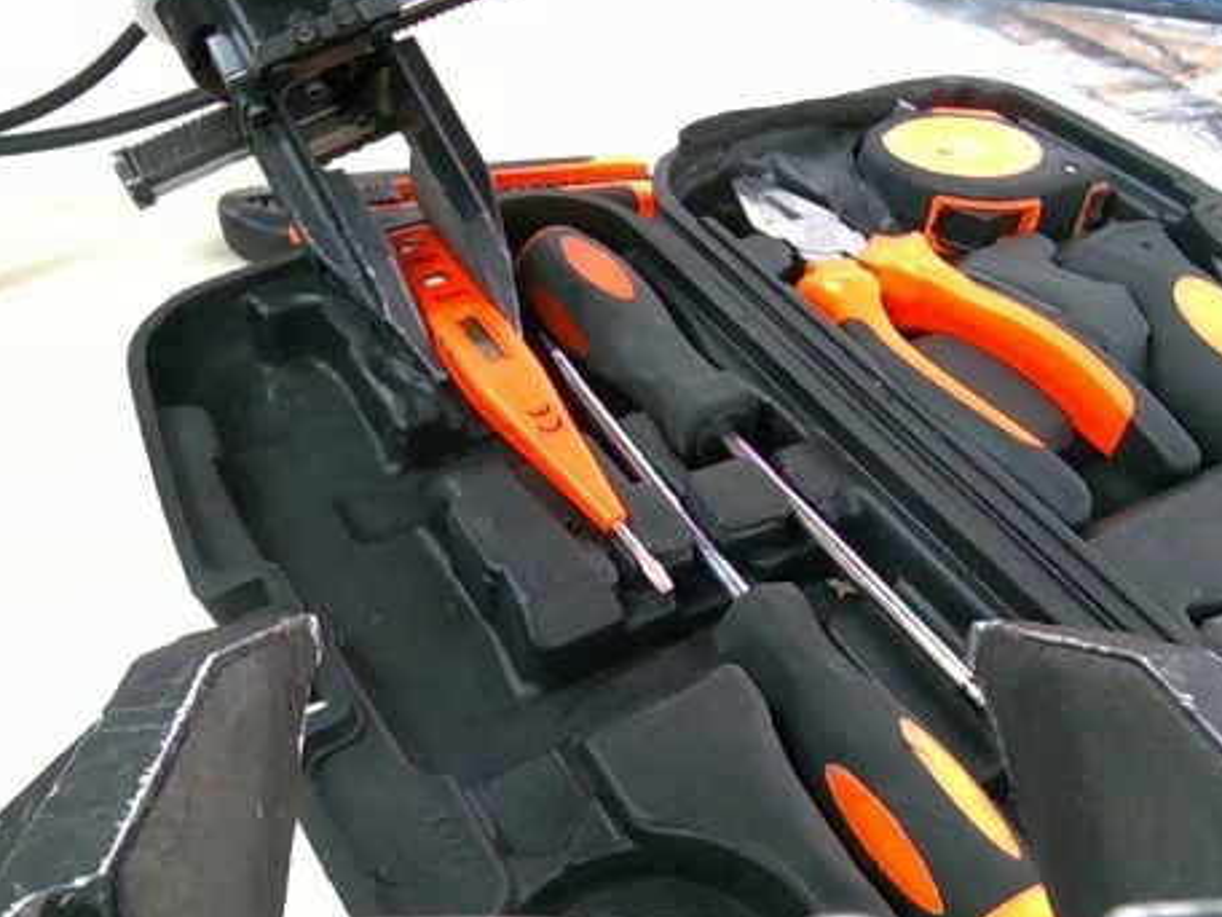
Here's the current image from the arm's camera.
How wide is the black-and-orange-handled screwdriver located at (497, 371), for grasping purposes (centimetres)? Just the number. -> 1.6
How far away does the black-and-orange-handled screwdriver located at (497, 371) sit from the point where this was shot (centimetres)? Just the number. -> 24.3
